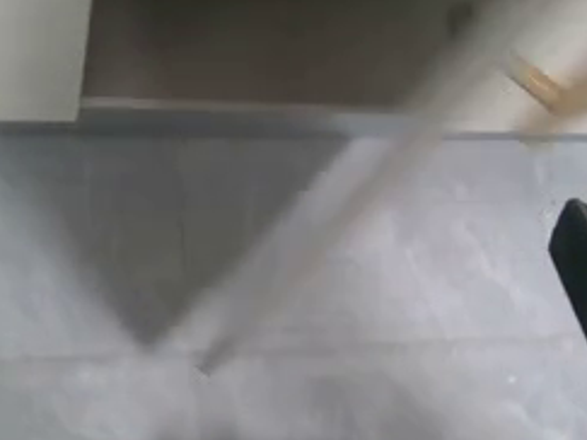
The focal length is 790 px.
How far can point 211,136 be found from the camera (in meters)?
0.982

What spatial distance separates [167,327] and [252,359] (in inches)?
4.02

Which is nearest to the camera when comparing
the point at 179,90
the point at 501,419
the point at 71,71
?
the point at 71,71

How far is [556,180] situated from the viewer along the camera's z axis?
3.706 ft

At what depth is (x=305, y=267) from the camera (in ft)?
3.120

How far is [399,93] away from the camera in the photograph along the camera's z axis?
3.008 feet

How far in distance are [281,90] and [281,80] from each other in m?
0.013

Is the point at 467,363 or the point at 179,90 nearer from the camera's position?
the point at 179,90

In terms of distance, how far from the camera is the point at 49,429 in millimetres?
785

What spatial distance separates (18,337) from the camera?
0.813 m

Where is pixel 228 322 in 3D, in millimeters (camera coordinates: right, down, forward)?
(-78, 118, 892)

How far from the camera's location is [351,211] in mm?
1003

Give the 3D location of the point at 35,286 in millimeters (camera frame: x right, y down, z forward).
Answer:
(-288, 74, 841)

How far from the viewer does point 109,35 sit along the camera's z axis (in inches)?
32.69

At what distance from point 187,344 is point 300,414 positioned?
14.9cm

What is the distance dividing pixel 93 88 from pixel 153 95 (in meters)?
0.062

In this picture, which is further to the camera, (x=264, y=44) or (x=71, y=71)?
(x=264, y=44)

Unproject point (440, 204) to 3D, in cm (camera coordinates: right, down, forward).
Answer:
(18.6, -1.8, 105.0)

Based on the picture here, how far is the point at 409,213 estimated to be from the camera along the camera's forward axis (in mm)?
1030

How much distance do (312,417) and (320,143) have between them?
35.3cm

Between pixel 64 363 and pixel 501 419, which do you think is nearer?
pixel 64 363

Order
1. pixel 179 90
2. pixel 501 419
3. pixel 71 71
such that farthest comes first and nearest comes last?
pixel 501 419 → pixel 179 90 → pixel 71 71

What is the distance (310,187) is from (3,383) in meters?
0.439
